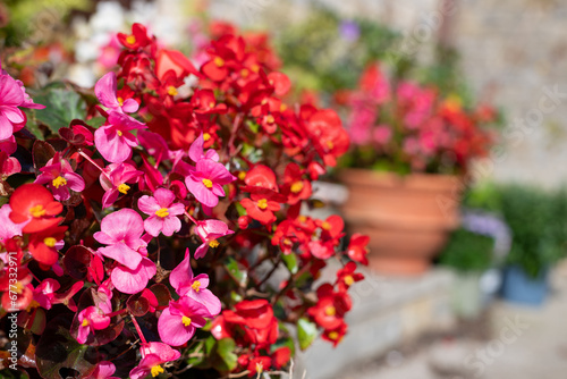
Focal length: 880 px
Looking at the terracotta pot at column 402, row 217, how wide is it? 0.27 m
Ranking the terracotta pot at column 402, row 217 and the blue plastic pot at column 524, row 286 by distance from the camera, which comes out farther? the blue plastic pot
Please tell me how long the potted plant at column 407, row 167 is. 0.49 m
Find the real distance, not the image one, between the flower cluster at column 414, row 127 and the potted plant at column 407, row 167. 0.11 m
